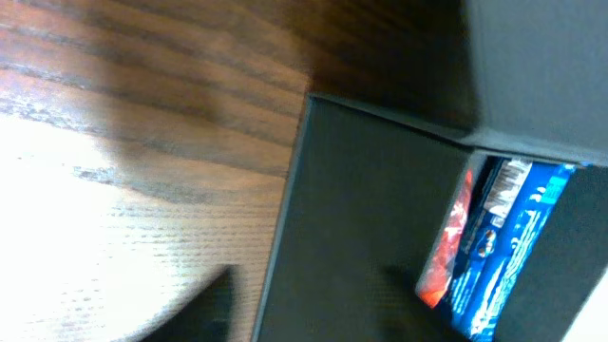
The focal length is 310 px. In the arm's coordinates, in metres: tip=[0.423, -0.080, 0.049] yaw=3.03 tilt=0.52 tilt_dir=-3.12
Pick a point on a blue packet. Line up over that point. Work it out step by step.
Blue packet: pixel (547, 179)
Going straight down, the gripper lands at: (241, 201)
Offset right in the image ≈ 0.149 m
Offset up in the image ≈ 0.004 m
Image right, in the arm's axes = (cos(yaw), sin(yaw)) = (cos(3.03), sin(3.03)) = (-0.994, 0.111)
Image up, in the arm's axes = (-sin(yaw), cos(yaw)) = (-0.111, -0.994)
Move = offset right · image right + offset up · image up = 0.149 · (-0.994, 0.111) + 0.004 · (-0.111, -0.994) = (-0.149, 0.013) m
New position = tip + move = (0.423, -0.080) + (-0.149, 0.013) = (0.274, -0.067) m
Length of the move = √((-0.149)² + 0.013²) = 0.150 m
Already lined up (within 0.02 m)? 0.150 ≥ 0.02, so no
